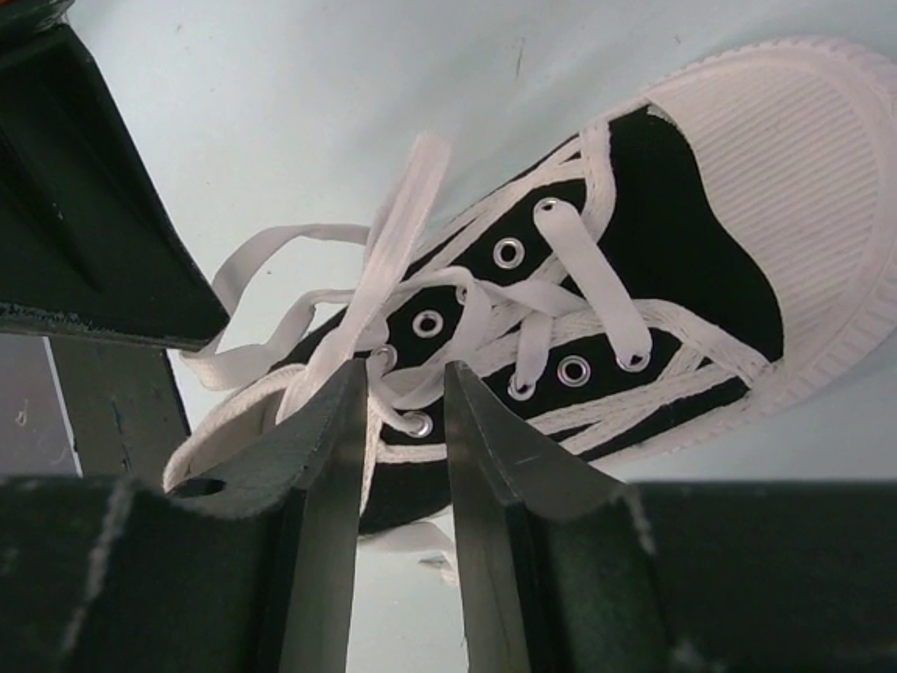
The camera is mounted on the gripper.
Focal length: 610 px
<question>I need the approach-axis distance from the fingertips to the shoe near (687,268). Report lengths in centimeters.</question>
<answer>2.3 cm.</answer>
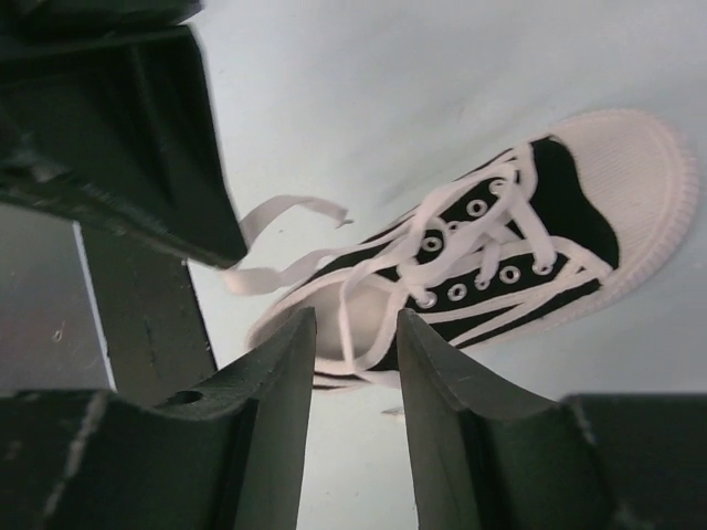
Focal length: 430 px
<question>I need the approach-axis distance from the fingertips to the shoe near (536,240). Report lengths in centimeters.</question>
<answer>5.5 cm.</answer>
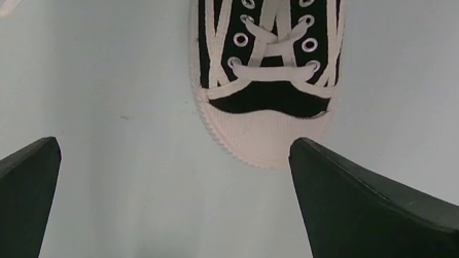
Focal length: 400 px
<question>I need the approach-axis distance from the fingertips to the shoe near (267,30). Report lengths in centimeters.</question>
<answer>8.7 cm.</answer>
